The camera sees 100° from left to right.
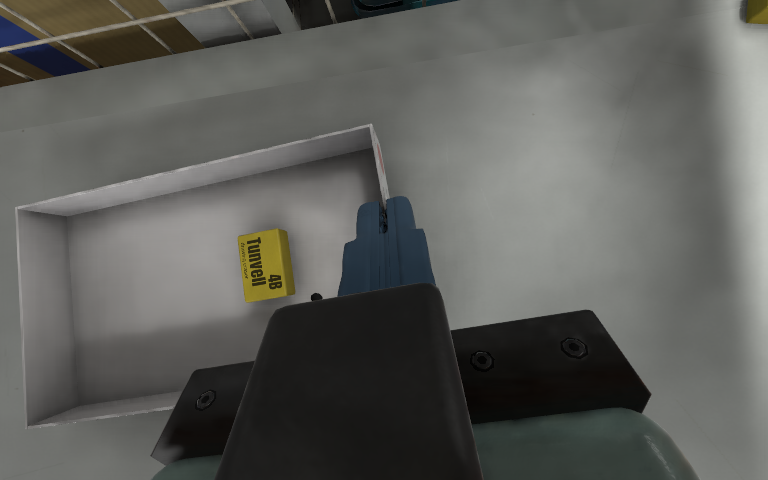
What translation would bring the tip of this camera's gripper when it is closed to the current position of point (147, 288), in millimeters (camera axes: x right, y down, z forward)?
(-140, 36, 30)

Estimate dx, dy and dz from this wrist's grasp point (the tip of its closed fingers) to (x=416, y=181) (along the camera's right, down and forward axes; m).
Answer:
(0.017, -0.026, 0.030)

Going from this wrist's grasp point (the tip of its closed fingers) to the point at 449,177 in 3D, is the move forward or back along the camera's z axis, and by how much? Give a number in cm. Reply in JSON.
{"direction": "forward", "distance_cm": 2.7}

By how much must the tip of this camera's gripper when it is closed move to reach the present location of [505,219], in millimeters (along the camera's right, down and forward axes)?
(65, -3, 21)

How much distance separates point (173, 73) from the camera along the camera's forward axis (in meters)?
0.217

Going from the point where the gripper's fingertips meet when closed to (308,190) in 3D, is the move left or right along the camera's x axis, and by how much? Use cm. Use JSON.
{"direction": "left", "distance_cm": 4.4}

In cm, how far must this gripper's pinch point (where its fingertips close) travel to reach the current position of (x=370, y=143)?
4.6

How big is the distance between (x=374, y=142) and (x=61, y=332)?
20.8 centimetres

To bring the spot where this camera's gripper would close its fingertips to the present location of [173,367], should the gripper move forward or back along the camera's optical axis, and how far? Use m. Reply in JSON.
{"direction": "forward", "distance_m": 0.023}

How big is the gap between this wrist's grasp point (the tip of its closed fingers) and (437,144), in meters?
0.063

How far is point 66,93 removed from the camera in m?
0.227

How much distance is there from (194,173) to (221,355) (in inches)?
3.92

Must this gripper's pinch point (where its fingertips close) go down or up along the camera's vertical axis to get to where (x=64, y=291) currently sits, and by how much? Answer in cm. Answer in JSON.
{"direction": "down", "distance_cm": 3.8}

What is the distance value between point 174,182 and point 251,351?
102 millimetres

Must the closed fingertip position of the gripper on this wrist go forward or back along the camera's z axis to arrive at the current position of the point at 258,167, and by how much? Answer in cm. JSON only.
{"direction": "forward", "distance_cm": 1.9}

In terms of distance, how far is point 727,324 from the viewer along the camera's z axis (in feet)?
0.526

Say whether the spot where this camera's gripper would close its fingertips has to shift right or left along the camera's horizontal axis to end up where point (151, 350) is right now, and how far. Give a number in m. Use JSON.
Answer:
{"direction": "left", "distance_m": 0.135}

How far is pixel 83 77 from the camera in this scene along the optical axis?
0.742 feet

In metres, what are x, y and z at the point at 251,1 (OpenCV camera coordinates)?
(-0.082, -0.147, 0.199)

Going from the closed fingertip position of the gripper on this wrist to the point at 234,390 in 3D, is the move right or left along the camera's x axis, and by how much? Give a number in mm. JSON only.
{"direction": "left", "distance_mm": 36}
